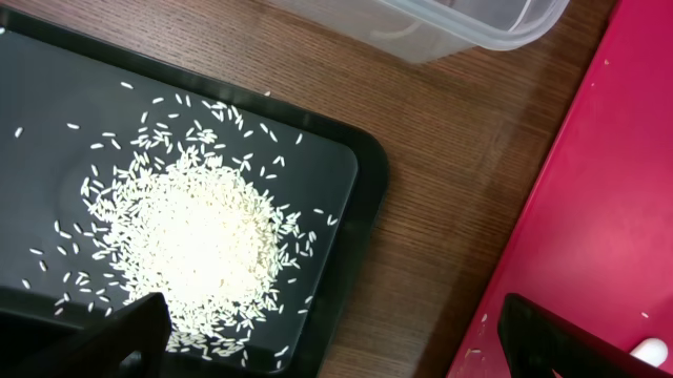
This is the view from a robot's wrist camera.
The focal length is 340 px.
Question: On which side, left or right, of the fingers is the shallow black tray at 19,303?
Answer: Going by the photo, left.

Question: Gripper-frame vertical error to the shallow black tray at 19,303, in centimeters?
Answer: Move the gripper 8.4 cm down.

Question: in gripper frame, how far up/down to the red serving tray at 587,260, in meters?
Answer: Shift 0.080 m down.

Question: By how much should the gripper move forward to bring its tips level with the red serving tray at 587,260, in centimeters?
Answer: Approx. 12.5 cm.

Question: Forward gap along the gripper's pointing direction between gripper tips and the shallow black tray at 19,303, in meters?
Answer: Approximately 0.086 m.

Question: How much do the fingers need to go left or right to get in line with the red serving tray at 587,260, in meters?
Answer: Looks like 0.180 m right.

